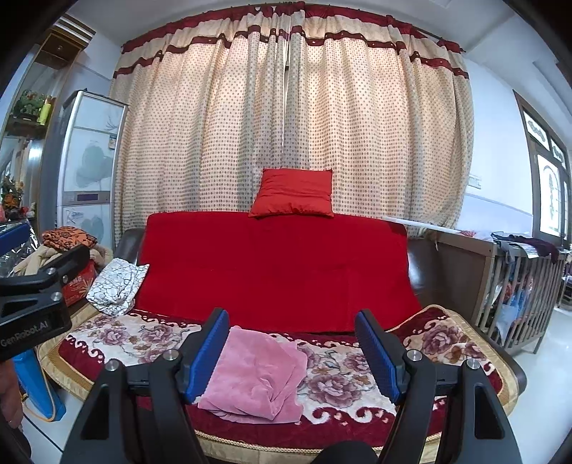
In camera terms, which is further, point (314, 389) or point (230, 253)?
point (230, 253)

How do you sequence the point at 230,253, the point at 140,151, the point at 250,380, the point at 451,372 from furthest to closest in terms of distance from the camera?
the point at 140,151 > the point at 230,253 > the point at 250,380 > the point at 451,372

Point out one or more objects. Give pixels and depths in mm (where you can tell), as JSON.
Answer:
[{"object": "black-and-white cloth", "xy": [118, 282], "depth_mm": 823}, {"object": "wooden crib", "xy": [518, 286]}, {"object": "red cushion", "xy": [293, 193], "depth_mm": 1116}, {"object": "pink garment", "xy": [256, 375], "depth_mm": 446}, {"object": "red blanket", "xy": [279, 268], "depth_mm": 960}]

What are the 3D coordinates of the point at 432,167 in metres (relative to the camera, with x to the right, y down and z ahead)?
(0.951, -0.562, 1.162)

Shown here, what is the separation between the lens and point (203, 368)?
79mm

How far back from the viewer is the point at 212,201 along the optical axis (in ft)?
4.090

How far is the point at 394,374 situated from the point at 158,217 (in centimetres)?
133.7

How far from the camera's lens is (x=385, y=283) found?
2.991ft

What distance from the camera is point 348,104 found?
1.108 metres

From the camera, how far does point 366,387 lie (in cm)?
49.0

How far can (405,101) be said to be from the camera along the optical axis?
3.444 ft

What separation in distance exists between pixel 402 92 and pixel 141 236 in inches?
76.98

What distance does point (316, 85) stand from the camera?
1.132 metres

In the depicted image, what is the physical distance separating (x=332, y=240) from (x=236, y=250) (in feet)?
1.453

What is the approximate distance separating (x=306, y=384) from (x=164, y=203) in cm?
131.3

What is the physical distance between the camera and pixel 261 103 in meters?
1.122

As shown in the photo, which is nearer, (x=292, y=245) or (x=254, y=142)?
(x=292, y=245)

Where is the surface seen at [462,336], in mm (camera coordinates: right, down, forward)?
(582, 286, 532)
